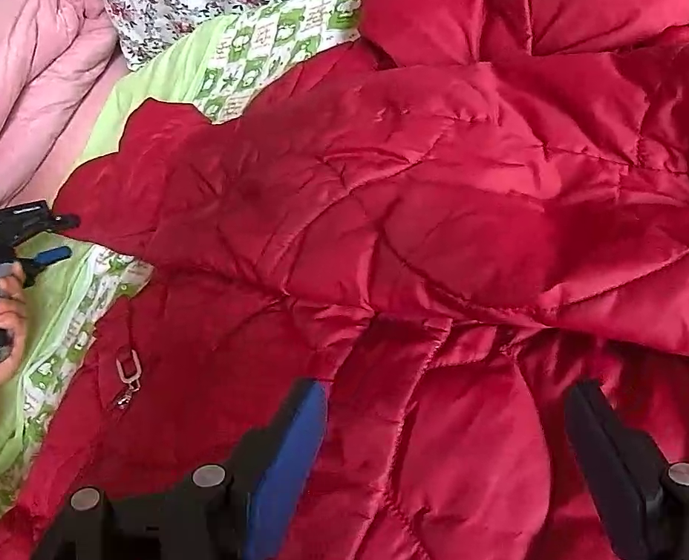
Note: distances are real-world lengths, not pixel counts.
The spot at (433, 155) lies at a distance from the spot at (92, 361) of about 10.9 in.
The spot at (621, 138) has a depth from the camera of 7.0 in.
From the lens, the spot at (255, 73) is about 18.4 in away.
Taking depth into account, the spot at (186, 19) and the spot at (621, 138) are 23.4 in apart.
